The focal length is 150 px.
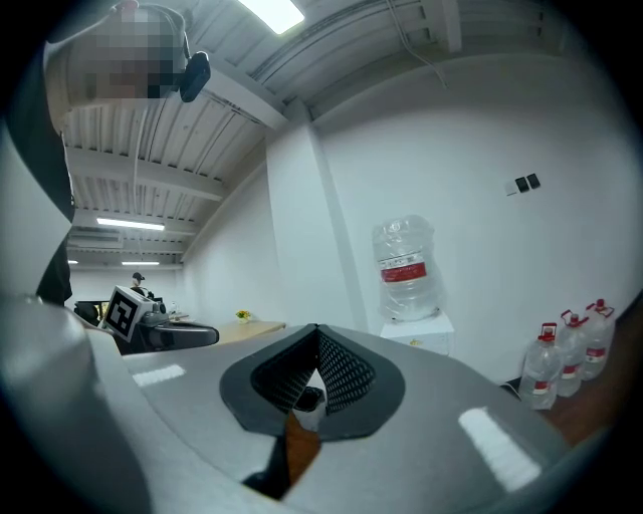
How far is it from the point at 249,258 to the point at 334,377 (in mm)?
1915

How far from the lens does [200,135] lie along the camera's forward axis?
121.0 centimetres

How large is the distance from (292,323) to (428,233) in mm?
1049

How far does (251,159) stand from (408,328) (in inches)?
91.63

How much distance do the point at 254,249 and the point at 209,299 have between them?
1.973 m

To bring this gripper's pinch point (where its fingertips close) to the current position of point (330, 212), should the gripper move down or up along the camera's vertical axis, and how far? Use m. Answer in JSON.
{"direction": "up", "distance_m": 0.317}

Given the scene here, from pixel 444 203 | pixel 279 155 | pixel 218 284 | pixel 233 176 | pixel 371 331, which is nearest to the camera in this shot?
pixel 444 203

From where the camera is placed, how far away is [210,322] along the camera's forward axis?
2645 millimetres

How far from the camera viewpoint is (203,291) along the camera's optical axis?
281.3 centimetres

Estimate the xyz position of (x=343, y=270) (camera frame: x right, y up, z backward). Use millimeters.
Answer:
(134, -102, -888)

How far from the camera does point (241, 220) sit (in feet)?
6.270

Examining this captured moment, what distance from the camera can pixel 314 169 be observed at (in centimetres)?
100.7

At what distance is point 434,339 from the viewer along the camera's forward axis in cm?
45.1

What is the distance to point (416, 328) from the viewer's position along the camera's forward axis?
528 mm

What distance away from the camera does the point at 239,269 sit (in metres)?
1.909

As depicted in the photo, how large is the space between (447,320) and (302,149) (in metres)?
1.428

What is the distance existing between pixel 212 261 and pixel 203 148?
190.5 cm

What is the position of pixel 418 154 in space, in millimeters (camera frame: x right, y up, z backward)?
(667, 678, -820)

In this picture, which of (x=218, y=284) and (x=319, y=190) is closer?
(x=319, y=190)

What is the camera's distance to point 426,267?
20.62 inches

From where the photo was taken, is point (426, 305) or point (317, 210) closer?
point (426, 305)

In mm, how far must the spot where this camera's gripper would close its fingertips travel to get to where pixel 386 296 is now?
622

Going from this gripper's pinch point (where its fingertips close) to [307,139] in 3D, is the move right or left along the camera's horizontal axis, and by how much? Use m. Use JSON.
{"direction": "left", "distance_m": 0.094}

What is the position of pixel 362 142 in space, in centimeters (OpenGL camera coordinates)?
(33.4, 89.5, -103.6)

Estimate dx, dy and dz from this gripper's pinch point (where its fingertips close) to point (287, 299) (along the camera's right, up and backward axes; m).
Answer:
(-0.241, -0.299, -1.006)

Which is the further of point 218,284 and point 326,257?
point 218,284

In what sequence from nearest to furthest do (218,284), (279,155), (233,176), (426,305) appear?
(426,305) → (279,155) → (233,176) → (218,284)
